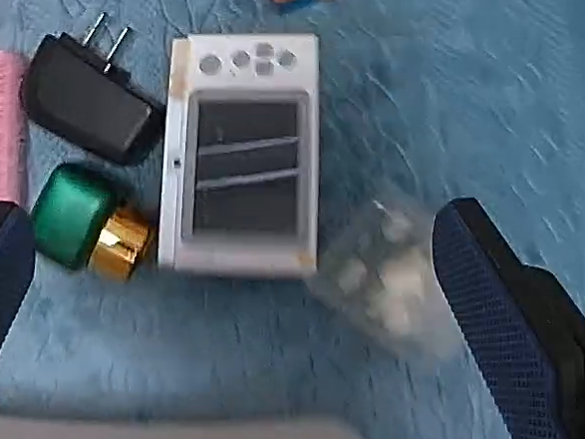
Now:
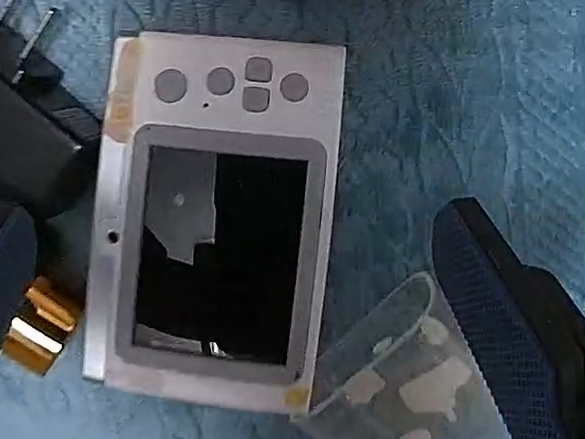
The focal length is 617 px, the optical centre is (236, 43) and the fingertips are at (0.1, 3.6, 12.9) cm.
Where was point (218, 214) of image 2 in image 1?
[245, 143]
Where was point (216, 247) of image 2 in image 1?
[245, 165]
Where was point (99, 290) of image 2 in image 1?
[168, 200]
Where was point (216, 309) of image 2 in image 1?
[247, 206]
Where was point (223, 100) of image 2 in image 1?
[243, 69]
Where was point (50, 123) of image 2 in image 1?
[131, 96]
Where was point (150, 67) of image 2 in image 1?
[196, 54]
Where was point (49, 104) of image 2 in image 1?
[129, 85]
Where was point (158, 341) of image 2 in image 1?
[210, 231]
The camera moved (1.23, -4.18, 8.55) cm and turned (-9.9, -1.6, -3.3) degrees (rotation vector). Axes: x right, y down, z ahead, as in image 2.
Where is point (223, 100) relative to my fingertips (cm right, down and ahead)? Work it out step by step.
Match in image 1: (243, 69)
Lens distortion: small
Without the rotation = (243, 69) rotated by (9.9, 1.6, 3.3) degrees = (262, -37)
Parallax in y = -37 − 100 = -137 px
Pixels from centre = -37 − 43 = -80 px
Depth = (focal length × move down − pixels from centre × move ahead) / parallax = (617 × (-4.18) − (-80) × 8.55) / (-137) = (-2579.06 − (-684)) / (-137) = -1895.06 / (-137) = 13.8 cm
Right of the camera = (x − centre x) × depth / focal length = (223 − 236) × 13.8 / 617 = -0.3 cm
Down from the camera = (y − centre y) × depth / focal length = (100 − 43) × 13.8 / 617 = 1.3 cm
From the fingertips = (right, down, depth) − fingertips = (-0.3, 1.3, 13.8) − (0.1, 3.6, 12.9) = (-0.4, -2.3, 0.9) cm
If I closed now, would that point be between the fingertips? no
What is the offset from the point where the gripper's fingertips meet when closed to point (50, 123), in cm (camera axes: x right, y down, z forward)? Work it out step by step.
Match in image 1: (131, 96)
Lens distortion: small
Without the rotation = (131, 96) rotated by (9.9, 1.6, 3.3) degrees = (149, -16)
Parallax in y = -16 − 123 = -139 px
Pixels from centre = -16 − 43 = -59 px
Depth = (focal length × move down − pixels from centre × move ahead) / parallax = (617 × (-4.18) − (-59) × 8.55) / (-139) = (-2579.06 − (-504.45)) / (-139) = -2074.61 / (-139) = 14.9 cm
Right of the camera ≈ -4.7 cm
Down from the camera ≈ 2.0 cm
From the fingertips = (right, down, depth) − fingertips = (-4.7, 2.0, 14.9) − (0.1, 3.6, 12.9) = (-4.8, -1.6, 2.0) cm
If I closed now, would that point be between the fingertips? no
